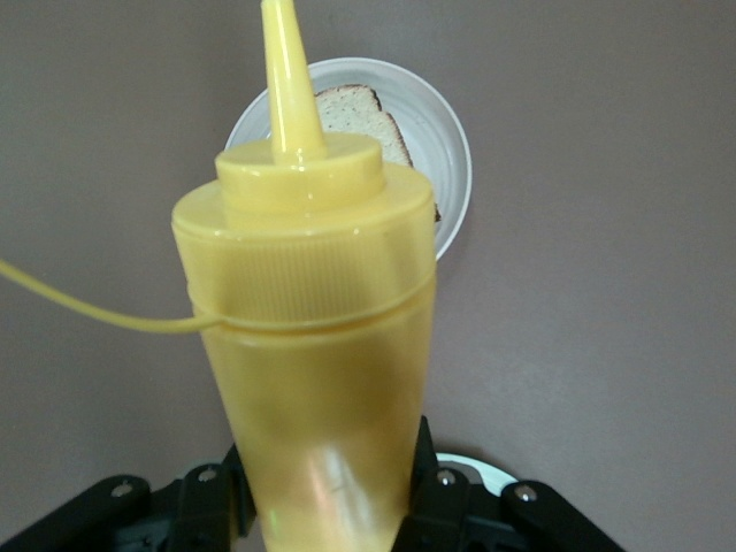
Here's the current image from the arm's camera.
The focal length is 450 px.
- the thin tether at (92, 311) depth value: 38.2 cm
- sensor-to-plate at (449, 150) distance: 34.4 cm
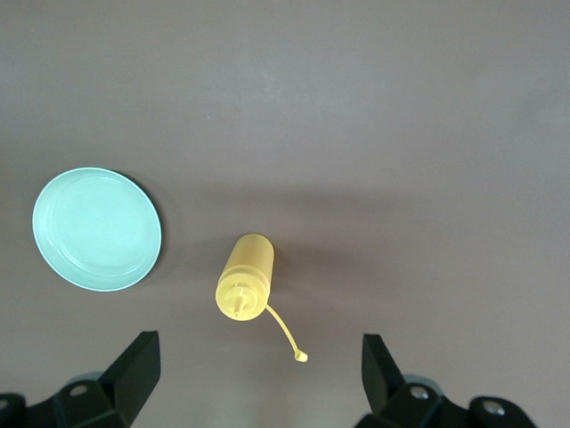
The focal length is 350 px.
- the brown table at (401, 107) depth value: 51.2 cm
- sensor-to-pixel (331, 391) distance: 62.4 cm
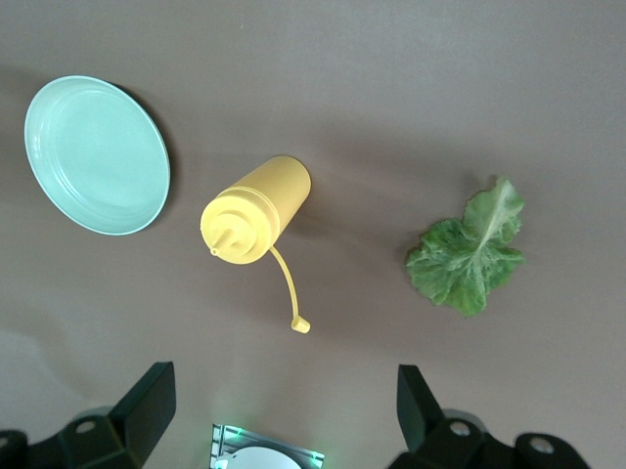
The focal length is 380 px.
- the lettuce leaf at (469, 257) depth value: 43.3 cm
- sensor-to-pixel (294, 440) distance: 62.9 cm
